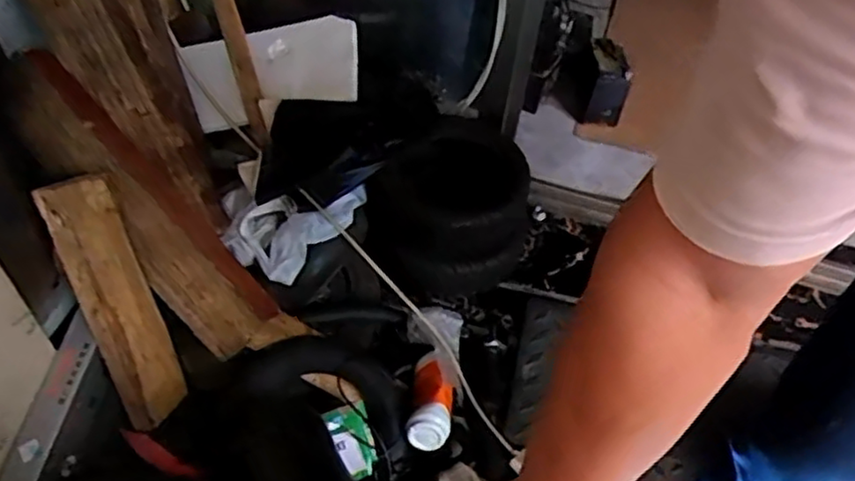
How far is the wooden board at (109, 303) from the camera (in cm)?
91.9
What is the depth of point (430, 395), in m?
0.965
